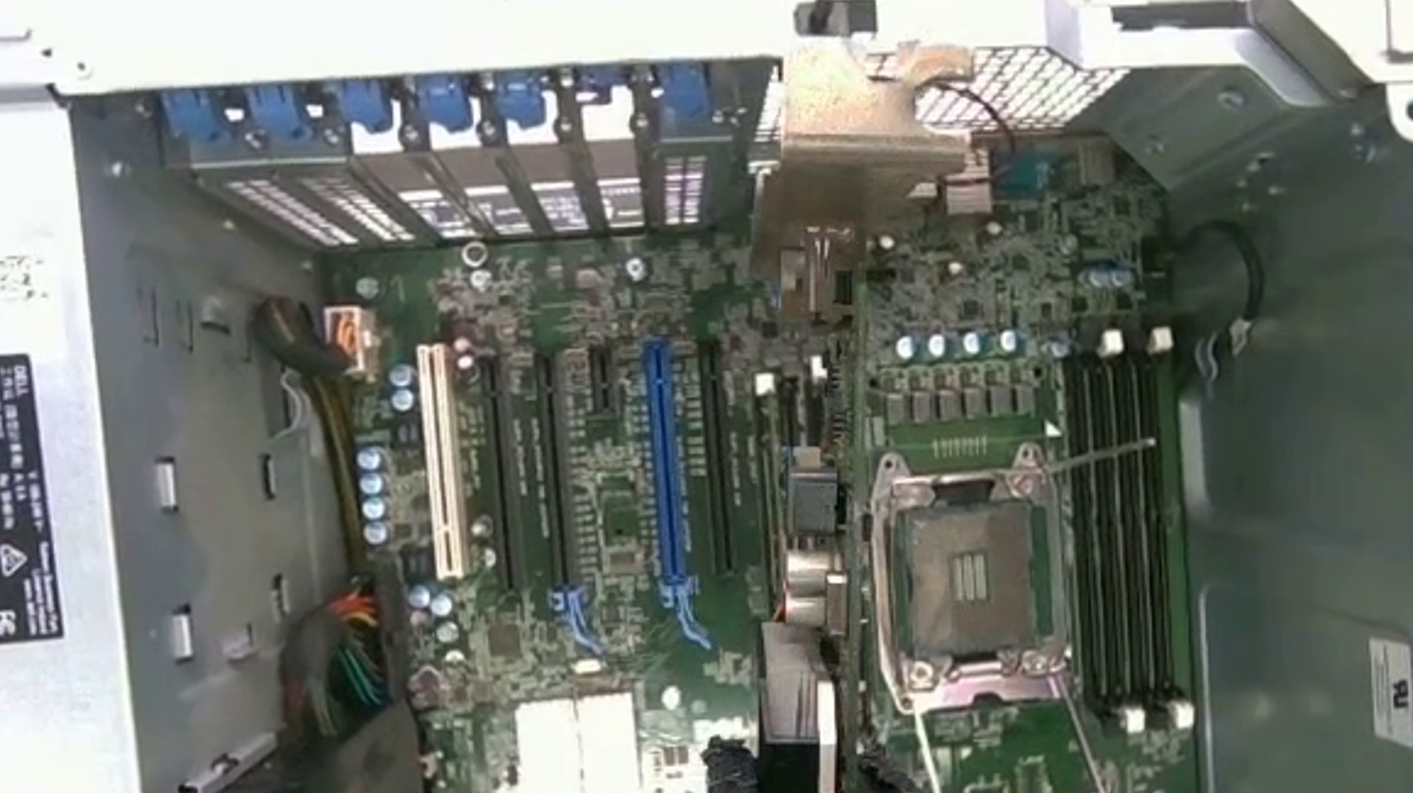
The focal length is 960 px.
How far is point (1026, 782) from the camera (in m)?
0.39
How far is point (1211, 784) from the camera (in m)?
0.38
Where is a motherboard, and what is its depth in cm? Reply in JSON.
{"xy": [630, 464], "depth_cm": 36.7}
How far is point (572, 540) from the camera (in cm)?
36.5
